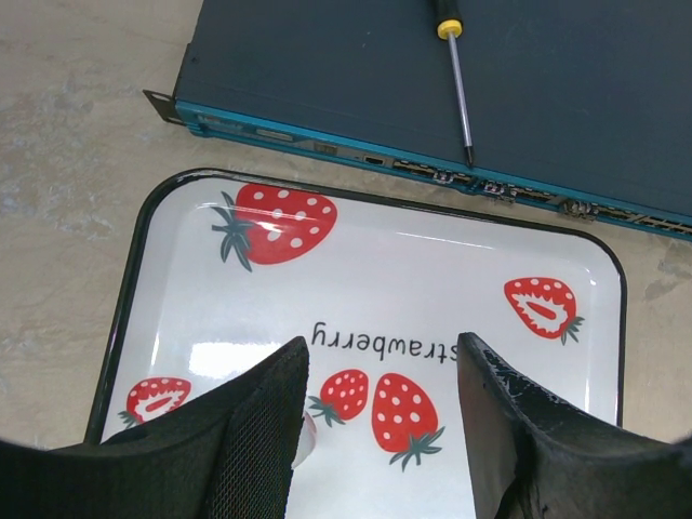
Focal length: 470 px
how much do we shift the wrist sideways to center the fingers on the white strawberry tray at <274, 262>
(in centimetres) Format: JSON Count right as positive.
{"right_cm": -8.8}
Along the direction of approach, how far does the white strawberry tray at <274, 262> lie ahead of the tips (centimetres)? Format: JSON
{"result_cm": 14.1}
